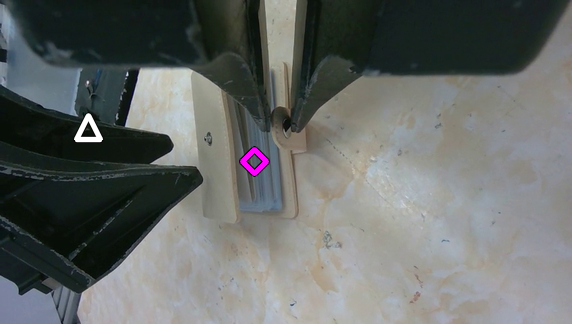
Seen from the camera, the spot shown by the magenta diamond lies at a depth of 20.0cm.
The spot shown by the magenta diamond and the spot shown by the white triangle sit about 10.9cm from each other.
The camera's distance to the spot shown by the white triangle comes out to 18.6cm.
